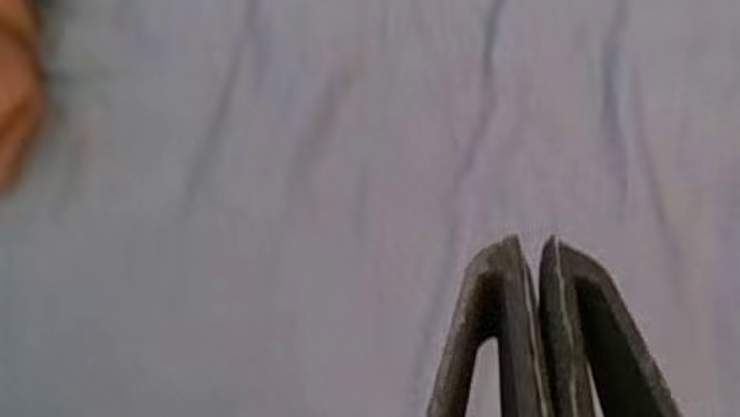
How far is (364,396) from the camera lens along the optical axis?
0.346m

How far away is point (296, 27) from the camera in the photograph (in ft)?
1.424

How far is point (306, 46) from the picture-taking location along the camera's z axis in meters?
0.428

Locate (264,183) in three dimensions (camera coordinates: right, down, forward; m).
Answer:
(-0.045, -0.010, 0.391)

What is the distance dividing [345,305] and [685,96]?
7.23 inches

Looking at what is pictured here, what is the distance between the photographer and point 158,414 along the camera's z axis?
0.353 meters

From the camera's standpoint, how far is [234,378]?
35.4cm

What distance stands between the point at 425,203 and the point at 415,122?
4.2cm

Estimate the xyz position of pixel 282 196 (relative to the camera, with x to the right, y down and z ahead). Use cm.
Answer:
(-3.7, -0.4, 38.7)

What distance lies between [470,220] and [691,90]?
0.408 ft

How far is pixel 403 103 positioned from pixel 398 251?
2.97 inches

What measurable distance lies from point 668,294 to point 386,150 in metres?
0.138

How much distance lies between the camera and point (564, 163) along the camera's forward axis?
38.4cm

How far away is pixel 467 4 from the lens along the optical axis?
0.435 m

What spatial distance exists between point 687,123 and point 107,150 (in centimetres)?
26.1

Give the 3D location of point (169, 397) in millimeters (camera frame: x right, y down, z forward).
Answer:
(-79, 76, 355)

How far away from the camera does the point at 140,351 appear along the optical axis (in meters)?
0.363

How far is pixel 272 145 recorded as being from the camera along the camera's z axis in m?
0.400
